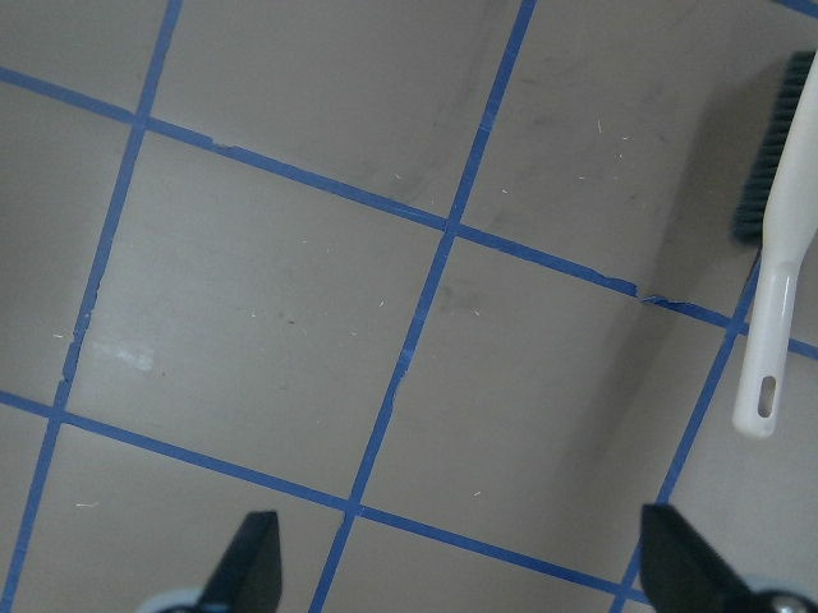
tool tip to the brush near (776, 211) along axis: 0.25 meters
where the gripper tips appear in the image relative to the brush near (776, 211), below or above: Below
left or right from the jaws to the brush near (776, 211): Right
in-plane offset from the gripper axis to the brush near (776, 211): 0.23 meters right, 0.10 meters up
